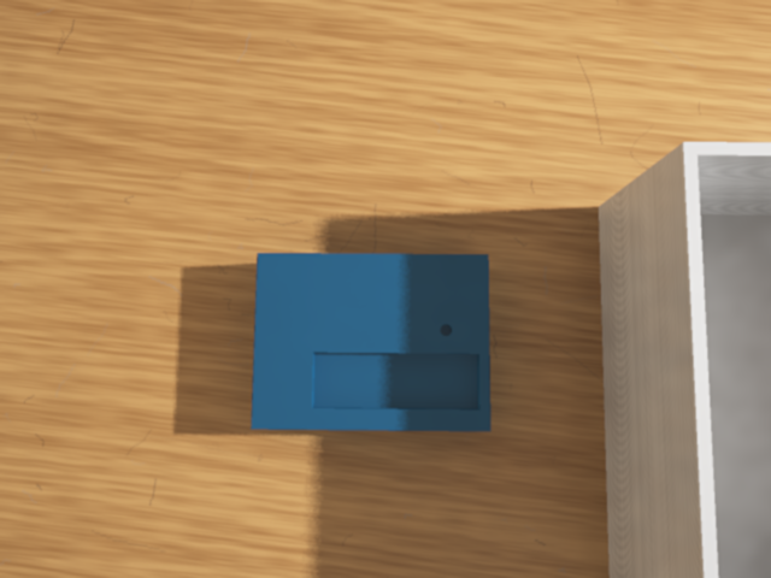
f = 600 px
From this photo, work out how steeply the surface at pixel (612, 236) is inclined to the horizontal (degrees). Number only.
90
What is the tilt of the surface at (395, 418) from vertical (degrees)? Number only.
90
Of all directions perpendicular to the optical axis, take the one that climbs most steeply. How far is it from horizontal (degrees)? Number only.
7
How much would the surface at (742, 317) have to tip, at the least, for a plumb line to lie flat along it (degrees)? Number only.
90
